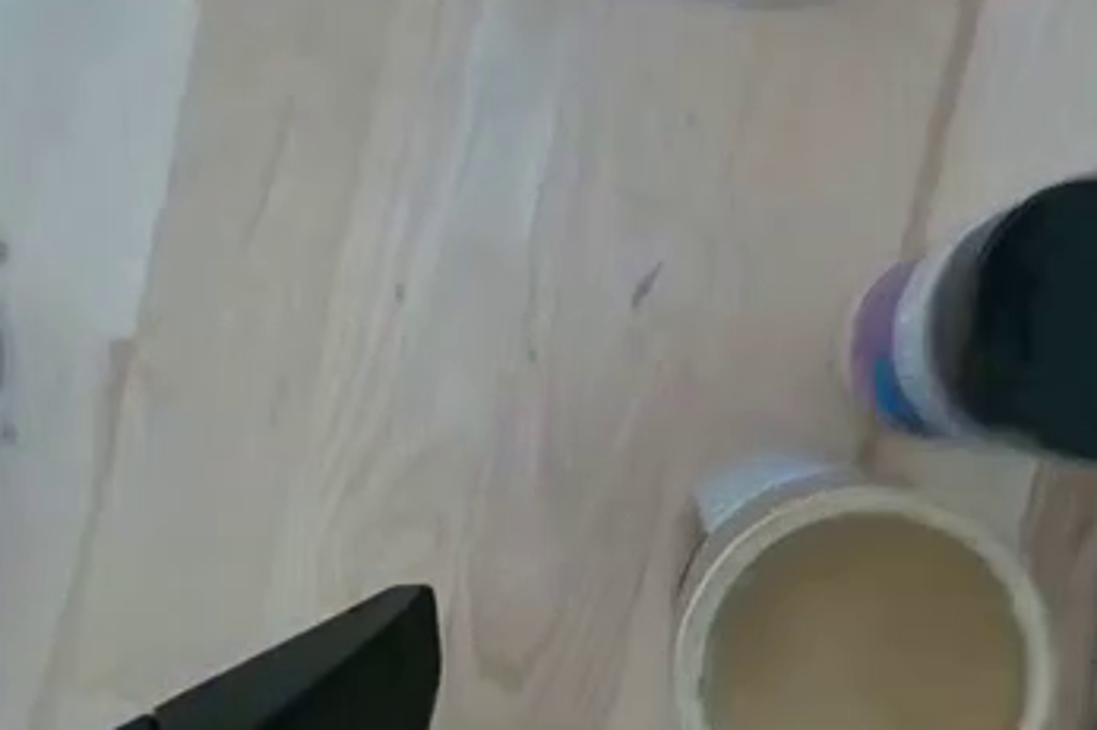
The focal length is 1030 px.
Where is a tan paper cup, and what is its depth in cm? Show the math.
Position in the image: (858, 646)
Edge pixels: (678, 635), (1049, 701)
Size in the image = √((1049 - 678)² + (701 - 635)²) = 377 px
Physical size ≈ 5.6 cm
Depth = focal length × physical size / size in the image = 1030 × 5.6 / 377 = 15.3 cm
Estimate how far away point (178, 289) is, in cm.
25.7
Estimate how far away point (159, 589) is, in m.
0.260
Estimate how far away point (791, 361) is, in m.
0.260
